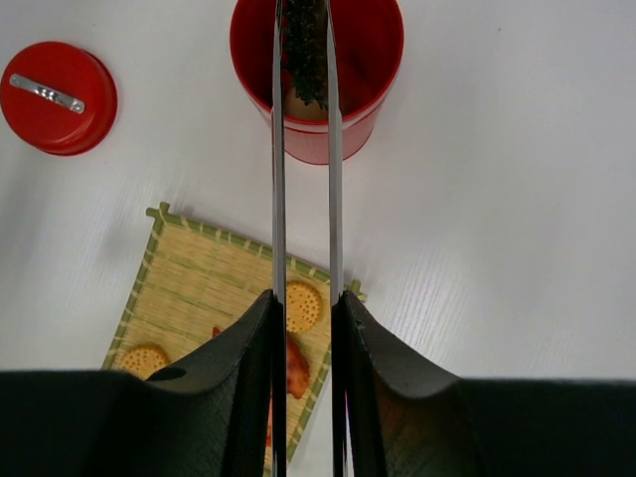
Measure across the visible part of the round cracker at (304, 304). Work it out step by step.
Physical span ≈ 4.6 cm
Opposite edges: (304, 282), (304, 330)
Span in the image = 330 − 282 = 48 px
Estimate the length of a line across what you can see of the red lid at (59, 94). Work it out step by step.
Physical span ≈ 10.3 cm
Opposite edges: (34, 145), (82, 50)
Span in the image = √((82 − 34)² + (145 − 50)²) = 106 px
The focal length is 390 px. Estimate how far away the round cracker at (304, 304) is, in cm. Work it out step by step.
Depth = focal length × physical span / span in the image = 390 × 4.6 / 48 = 37.4 cm
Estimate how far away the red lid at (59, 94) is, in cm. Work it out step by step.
Depth = focal length × physical span / span in the image = 390 × 10.3 / 106 = 37.9 cm
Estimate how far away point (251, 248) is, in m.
0.38
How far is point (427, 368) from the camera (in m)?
0.08
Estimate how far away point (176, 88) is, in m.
0.39
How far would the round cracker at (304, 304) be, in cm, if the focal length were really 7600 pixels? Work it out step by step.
Depth = focal length × physical span / span in the image = 7600 × 4.6 / 48 = 728.3 cm
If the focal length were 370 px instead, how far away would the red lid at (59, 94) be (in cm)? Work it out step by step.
Depth = focal length × physical span / span in the image = 370 × 10.3 / 106 = 36.0 cm
